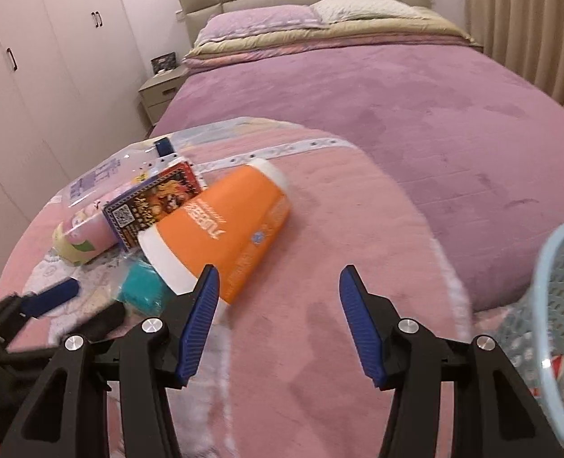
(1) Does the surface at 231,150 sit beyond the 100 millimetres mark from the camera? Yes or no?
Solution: Yes
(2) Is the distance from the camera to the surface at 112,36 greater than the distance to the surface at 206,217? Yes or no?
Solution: Yes
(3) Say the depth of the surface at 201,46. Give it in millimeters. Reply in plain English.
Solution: The surface at 201,46 is at a depth of 1219 millimetres.
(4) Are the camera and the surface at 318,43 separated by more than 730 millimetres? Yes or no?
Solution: Yes
